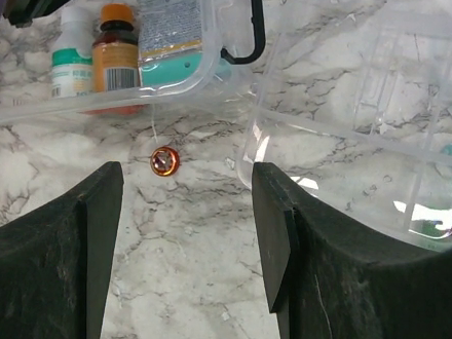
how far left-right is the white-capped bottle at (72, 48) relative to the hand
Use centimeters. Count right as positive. -11
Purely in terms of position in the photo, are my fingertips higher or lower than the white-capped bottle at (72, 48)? Lower.
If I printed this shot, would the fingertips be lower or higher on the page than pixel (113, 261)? Higher.
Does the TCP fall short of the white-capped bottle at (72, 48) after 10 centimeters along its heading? Yes.
